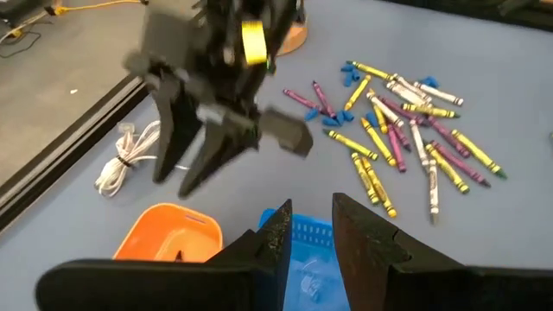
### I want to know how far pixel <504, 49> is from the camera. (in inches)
Roughly 19.5 in

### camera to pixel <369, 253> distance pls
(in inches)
Roughly 2.7 in

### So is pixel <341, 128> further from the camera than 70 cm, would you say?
No

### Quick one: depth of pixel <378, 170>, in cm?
Roughly 38.8 cm

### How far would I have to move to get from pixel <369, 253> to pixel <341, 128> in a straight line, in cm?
Roughly 37.9 cm

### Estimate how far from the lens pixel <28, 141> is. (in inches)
Roughly 67.7 in

